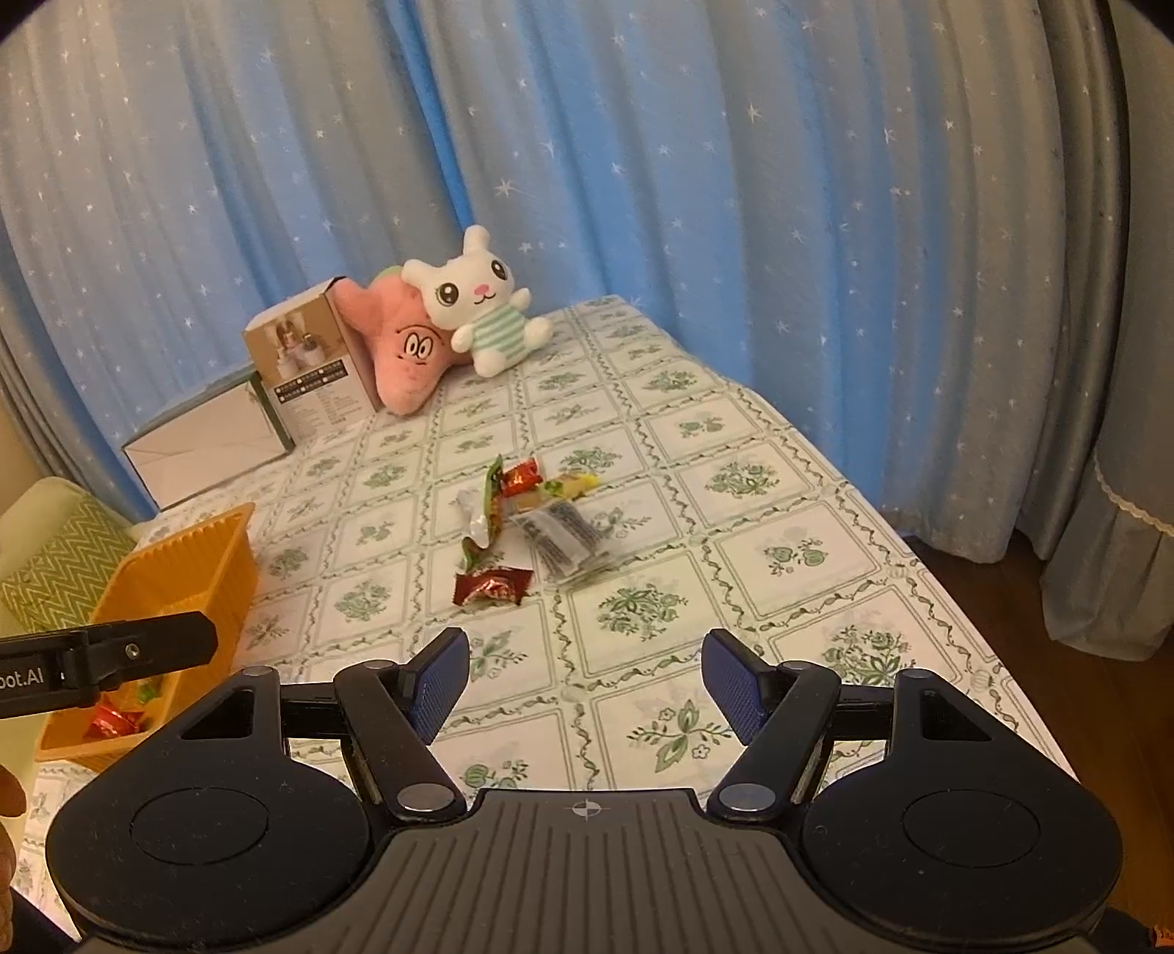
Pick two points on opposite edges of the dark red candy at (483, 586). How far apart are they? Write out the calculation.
Real size ≈ 5.1 cm
Opposite edges: (455, 587), (529, 586)
Size in pixels = sqrt((529 - 455)^2 + (587 - 586)^2) = 74 px
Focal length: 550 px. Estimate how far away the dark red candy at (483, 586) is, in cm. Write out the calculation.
Distance from the camera = focal length * real size / size in pixels = 550 * 5.1 / 74 = 37.9 cm
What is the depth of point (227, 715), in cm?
7.1
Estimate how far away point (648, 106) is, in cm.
68.3
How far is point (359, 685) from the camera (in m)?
0.085
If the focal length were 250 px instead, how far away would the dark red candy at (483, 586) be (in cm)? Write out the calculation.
Distance from the camera = focal length * real size / size in pixels = 250 * 5.1 / 74 = 17.2 cm
